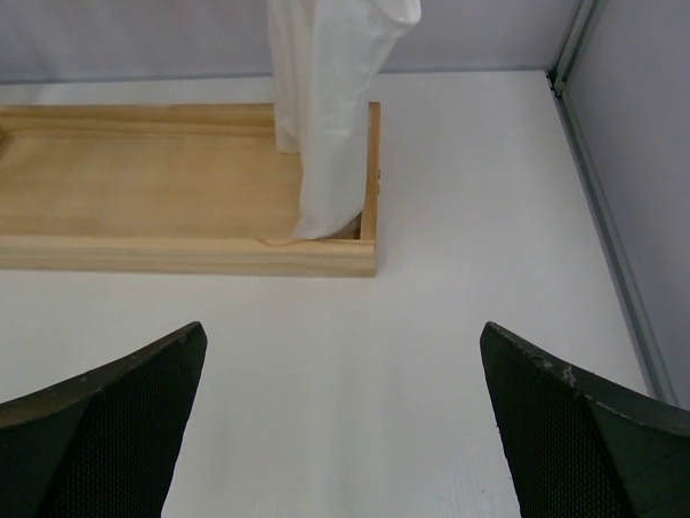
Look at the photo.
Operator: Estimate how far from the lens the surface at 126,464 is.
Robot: 9.7 centimetres
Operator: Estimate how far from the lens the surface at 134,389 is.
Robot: 10.0 centimetres
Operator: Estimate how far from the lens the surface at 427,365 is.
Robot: 44.7 centimetres
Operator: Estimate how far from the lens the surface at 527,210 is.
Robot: 54.6 centimetres
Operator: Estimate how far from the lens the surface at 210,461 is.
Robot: 41.0 centimetres
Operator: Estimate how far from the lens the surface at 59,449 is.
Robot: 7.5 centimetres
